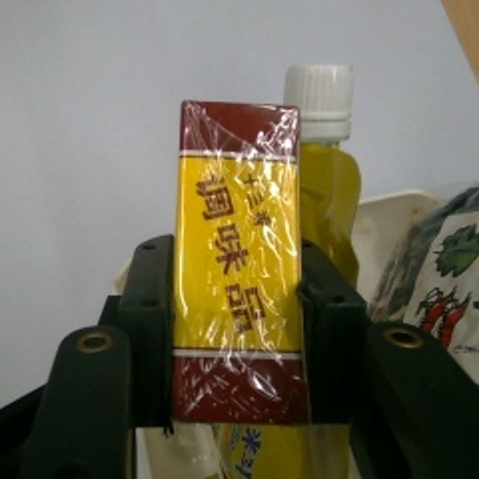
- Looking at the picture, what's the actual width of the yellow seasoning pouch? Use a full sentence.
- Measured across, the yellow seasoning pouch comes to 2.5cm.
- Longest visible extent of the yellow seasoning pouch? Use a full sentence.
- In the real world, the longest dimension of the yellow seasoning pouch is about 6.4cm.
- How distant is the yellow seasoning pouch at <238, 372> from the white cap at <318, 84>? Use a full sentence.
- Between the white cap at <318, 84> and the yellow seasoning pouch at <238, 372>, the distance is 8.5cm.
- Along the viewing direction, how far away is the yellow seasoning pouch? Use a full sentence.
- The distance from the camera to the yellow seasoning pouch is 8.1cm.
